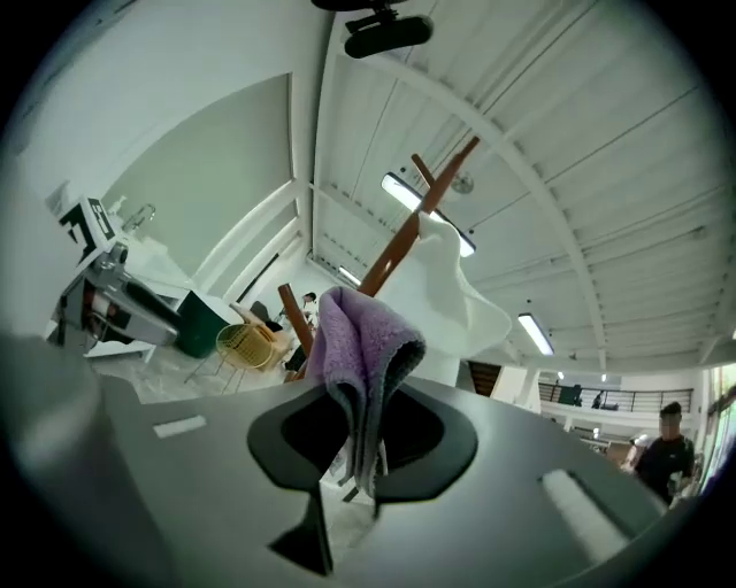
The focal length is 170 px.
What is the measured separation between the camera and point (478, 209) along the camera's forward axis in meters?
1.528

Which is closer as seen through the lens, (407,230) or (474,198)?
(407,230)

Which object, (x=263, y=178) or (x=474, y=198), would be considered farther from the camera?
(x=263, y=178)

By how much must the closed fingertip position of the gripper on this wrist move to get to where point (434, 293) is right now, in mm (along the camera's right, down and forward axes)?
(87, -46, 98)

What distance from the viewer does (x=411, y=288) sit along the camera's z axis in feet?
0.692

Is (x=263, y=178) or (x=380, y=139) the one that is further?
(x=263, y=178)

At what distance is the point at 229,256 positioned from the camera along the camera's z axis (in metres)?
1.847

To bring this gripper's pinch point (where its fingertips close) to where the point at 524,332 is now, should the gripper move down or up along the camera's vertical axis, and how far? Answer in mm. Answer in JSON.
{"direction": "down", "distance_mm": 787}

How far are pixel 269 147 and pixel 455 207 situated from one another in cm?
216.4

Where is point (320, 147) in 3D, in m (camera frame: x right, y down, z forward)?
(-0.585, -1.708, 1.731)

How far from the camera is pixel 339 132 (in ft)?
5.374

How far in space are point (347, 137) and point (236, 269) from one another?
8.519 feet

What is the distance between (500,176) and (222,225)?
294.4 cm

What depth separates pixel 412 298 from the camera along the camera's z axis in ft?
0.682

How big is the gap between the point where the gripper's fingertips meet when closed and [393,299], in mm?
115

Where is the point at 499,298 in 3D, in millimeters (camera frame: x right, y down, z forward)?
(2080, 161, 2373)

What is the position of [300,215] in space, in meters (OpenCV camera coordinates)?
(-1.292, -1.387, 3.051)

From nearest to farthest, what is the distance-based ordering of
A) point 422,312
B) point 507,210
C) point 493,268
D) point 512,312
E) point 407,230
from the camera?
point 422,312, point 407,230, point 507,210, point 493,268, point 512,312

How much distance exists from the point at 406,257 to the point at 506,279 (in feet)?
8.374

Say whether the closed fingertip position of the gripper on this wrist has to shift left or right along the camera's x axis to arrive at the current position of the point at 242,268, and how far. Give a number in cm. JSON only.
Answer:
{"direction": "left", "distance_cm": 220.7}

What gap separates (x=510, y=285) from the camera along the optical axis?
79.88 inches

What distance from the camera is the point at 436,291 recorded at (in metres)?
0.205

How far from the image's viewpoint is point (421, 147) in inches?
53.49

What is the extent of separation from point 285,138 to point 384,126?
113.6 centimetres

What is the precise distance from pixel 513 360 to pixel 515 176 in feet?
13.176

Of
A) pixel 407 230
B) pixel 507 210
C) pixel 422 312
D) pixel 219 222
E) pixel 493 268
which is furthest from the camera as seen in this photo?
pixel 493 268

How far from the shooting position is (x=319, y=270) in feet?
15.100
